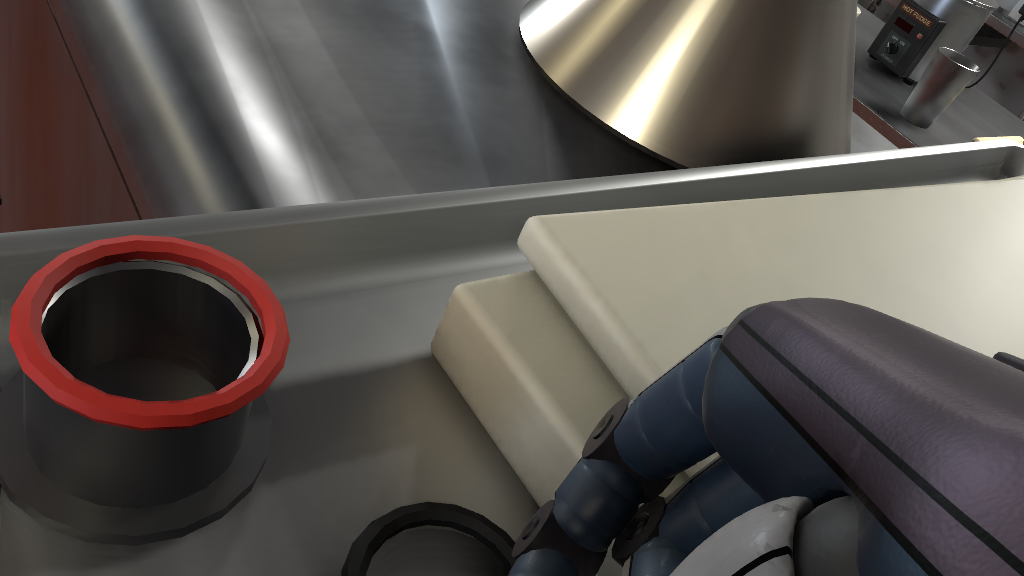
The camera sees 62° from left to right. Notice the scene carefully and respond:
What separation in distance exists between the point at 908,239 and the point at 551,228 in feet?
0.571

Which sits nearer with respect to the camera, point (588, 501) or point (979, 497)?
point (979, 497)

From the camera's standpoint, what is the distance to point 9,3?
0.629 meters

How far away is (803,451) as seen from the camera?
0.276ft

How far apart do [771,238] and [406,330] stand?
0.137 metres

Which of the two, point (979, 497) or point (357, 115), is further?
point (357, 115)

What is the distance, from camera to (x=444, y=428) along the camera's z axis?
0.251 meters

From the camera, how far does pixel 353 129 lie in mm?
451

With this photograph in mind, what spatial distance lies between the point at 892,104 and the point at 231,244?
6.754ft

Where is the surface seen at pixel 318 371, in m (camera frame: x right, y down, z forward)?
(-0.056, 0.024, 0.251)

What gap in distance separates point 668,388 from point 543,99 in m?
0.447

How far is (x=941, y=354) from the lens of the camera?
0.085m

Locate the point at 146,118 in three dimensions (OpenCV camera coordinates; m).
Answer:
(-0.184, -0.085, 0.432)

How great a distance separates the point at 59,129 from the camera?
541mm

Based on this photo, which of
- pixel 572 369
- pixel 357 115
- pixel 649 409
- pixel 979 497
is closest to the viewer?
pixel 979 497

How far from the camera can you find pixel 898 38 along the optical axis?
2.141m

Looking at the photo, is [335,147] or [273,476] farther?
[335,147]

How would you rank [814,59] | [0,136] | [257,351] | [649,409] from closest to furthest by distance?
1. [649,409]
2. [257,351]
3. [814,59]
4. [0,136]

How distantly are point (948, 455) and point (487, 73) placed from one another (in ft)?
1.686

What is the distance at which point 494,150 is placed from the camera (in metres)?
0.486

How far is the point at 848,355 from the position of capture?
0.089 meters

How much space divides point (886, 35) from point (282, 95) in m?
2.087

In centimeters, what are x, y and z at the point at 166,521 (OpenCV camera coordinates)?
(-7.9, 5.3, 19.5)
